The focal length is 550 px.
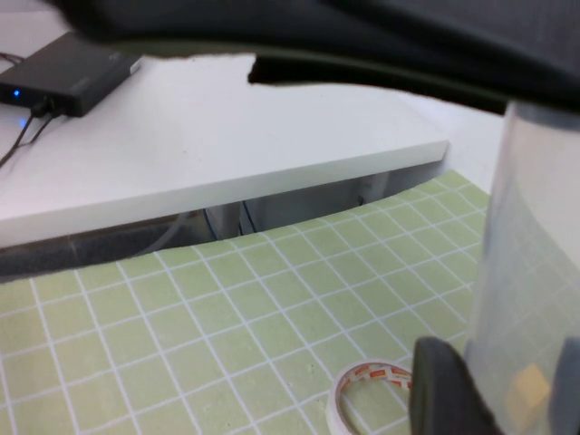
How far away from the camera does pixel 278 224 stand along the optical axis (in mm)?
717

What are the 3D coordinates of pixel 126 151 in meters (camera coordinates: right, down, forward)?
(-0.182, -0.084, 0.640)

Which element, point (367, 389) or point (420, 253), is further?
point (420, 253)

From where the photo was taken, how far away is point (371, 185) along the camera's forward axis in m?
0.753

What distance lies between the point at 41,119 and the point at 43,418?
397mm

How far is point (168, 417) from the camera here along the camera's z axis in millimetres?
434

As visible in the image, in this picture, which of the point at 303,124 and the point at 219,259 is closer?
the point at 219,259

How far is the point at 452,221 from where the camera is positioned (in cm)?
66.9

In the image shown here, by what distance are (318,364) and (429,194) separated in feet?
1.047

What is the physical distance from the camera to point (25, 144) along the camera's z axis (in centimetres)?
63.4

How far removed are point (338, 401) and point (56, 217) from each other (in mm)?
328

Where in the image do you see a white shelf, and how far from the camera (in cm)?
(227,154), 65.2 cm

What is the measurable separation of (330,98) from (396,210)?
0.706ft

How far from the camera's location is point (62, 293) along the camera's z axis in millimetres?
527

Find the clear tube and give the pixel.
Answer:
[530,272]

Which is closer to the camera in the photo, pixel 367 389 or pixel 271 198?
pixel 367 389

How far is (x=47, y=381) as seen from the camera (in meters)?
0.451

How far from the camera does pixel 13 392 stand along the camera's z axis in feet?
1.444

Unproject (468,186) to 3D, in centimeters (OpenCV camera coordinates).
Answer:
(24.8, -5.0, 73.3)
